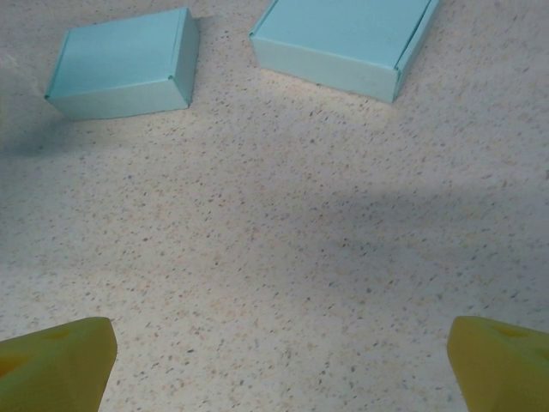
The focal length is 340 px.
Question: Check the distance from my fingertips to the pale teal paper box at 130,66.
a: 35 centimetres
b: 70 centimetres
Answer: a

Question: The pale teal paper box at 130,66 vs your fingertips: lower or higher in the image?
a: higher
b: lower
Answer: a

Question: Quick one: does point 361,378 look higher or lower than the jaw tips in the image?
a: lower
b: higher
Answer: a

